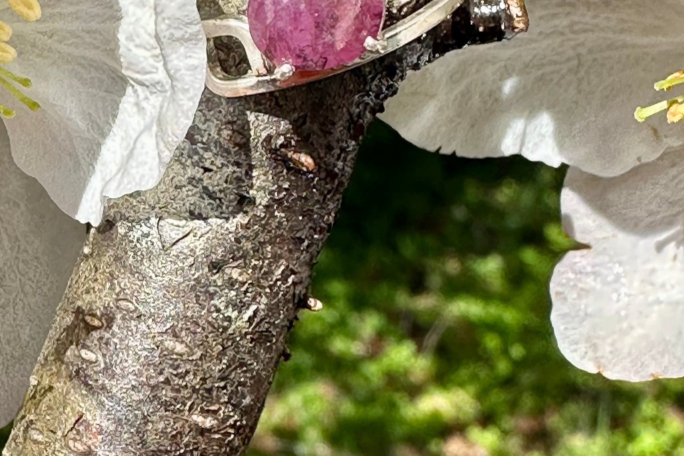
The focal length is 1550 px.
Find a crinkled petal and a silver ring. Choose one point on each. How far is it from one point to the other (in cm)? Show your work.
Crinkled petal: pixel (93, 25), depth ~ 10.4 cm
Silver ring: pixel (293, 77), depth ~ 10.2 cm
Difference in the image plane ~ 1.4 cm
Depth difference = 10.4 - 10.2 = 0.2 cm
Straight-line distance = sqrt(difference in the image plane**2 + depth difference**2) = sqrt(1.4**2 + 0.2**2) = 1.4 cm
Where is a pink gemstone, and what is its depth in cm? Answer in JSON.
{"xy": [315, 12], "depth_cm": 9.9}
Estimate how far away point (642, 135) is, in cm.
11.7
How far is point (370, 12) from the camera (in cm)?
10.1
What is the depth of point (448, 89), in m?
0.115
